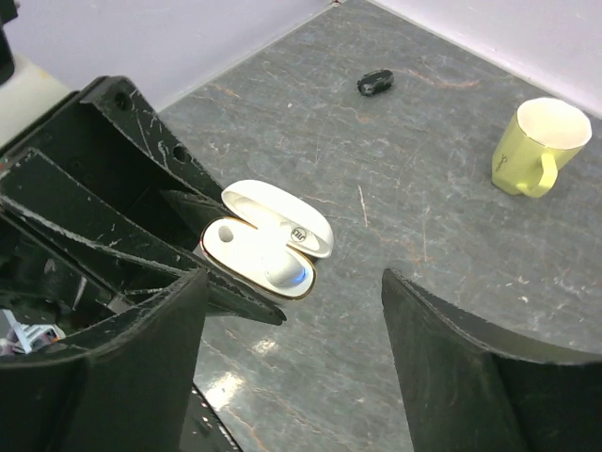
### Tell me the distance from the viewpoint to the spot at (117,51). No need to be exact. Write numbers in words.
five hundred ninety-three millimetres

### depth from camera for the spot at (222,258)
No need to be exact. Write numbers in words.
one hundred fifty-seven millimetres

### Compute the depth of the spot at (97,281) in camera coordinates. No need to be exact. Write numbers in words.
one hundred eighty-four millimetres

